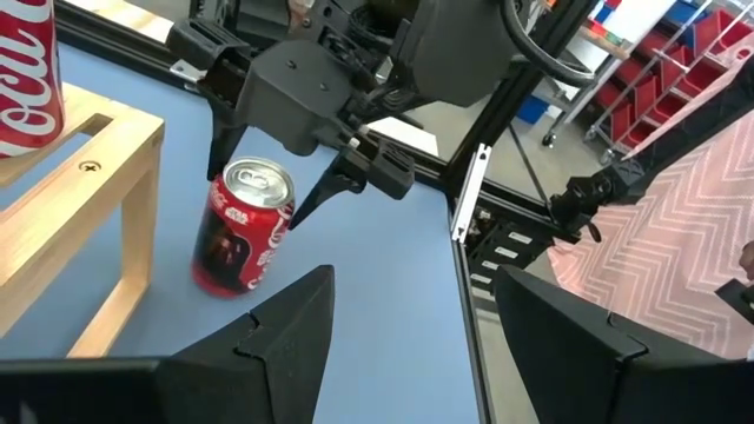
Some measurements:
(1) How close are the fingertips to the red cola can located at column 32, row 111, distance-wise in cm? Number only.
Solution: 16.8
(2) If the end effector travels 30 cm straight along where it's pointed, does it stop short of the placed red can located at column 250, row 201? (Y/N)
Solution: N.
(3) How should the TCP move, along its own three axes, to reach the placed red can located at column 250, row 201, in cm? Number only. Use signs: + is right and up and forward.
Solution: -10.5, -2.9, 16.7
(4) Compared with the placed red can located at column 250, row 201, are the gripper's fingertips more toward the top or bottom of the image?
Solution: Bottom.
